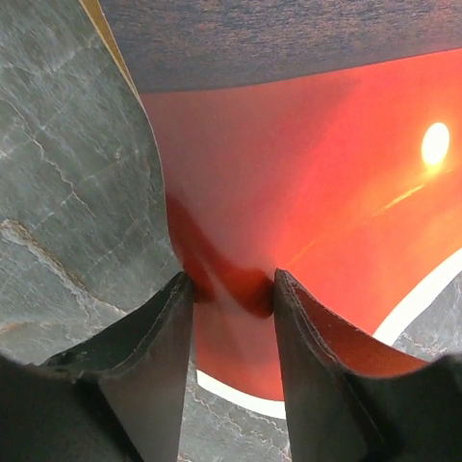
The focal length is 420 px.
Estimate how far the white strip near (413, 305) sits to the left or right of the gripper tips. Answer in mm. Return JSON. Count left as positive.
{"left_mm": -120}
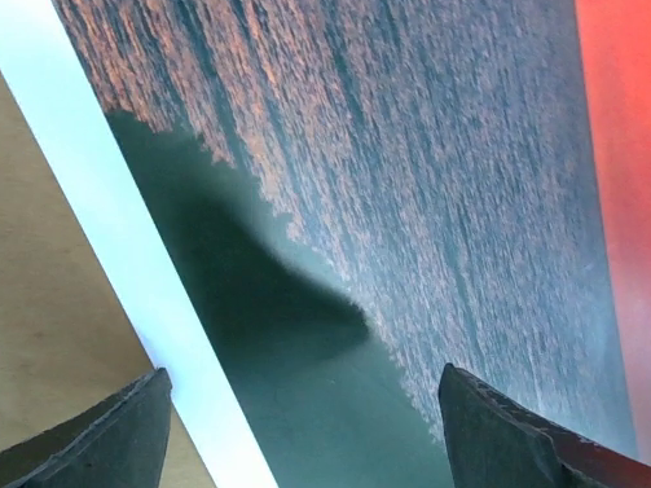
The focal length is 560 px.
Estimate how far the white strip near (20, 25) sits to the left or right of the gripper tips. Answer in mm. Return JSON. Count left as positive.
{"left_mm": 60}
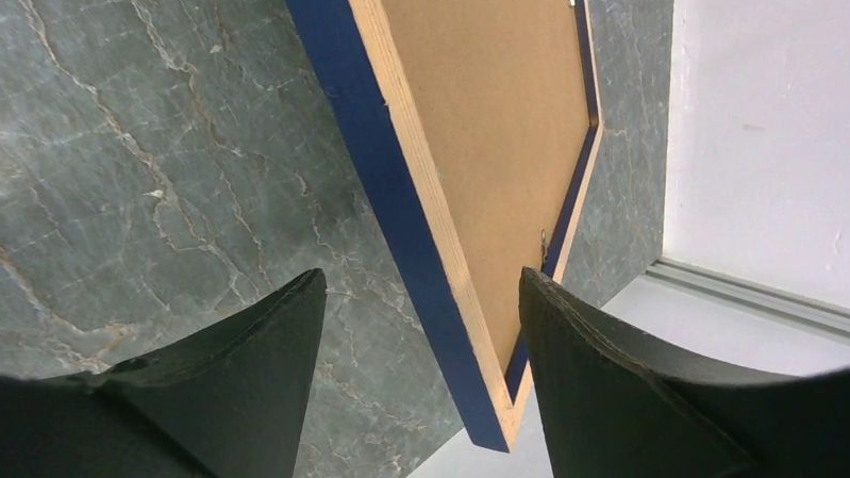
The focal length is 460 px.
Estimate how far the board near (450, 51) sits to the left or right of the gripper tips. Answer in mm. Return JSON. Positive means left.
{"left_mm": -11}
